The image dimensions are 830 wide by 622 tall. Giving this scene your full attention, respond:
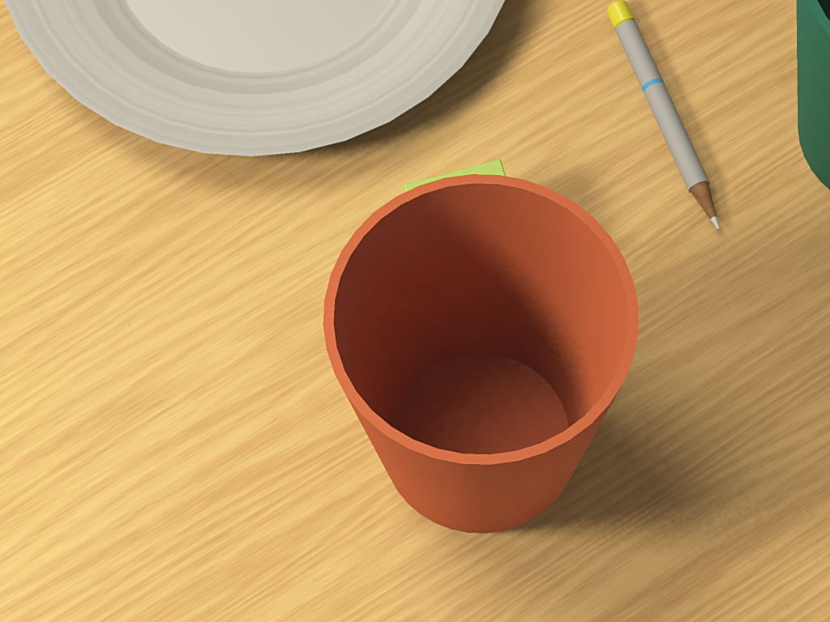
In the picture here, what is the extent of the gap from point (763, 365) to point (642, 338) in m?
0.04

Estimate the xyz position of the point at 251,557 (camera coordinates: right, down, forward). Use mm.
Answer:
(-52, 79, 835)

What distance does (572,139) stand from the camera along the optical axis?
0.89 m

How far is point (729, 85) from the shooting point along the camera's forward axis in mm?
898

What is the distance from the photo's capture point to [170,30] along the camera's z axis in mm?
906

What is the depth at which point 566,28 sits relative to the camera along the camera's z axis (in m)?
0.91

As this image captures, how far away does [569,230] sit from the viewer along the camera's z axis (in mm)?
774

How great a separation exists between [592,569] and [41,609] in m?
0.18

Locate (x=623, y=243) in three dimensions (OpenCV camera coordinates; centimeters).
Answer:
(7.0, -2.3, 87.5)

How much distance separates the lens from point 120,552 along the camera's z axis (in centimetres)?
83.6

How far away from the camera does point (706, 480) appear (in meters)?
0.84

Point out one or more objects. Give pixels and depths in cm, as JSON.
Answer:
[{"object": "pen", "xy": [662, 106], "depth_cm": 88.7}]

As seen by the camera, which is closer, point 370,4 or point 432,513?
point 432,513

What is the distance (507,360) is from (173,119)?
140mm

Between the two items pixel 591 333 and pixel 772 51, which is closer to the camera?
pixel 591 333

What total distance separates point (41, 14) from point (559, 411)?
0.742ft

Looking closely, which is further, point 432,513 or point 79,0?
point 79,0

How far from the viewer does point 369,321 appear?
0.80 m
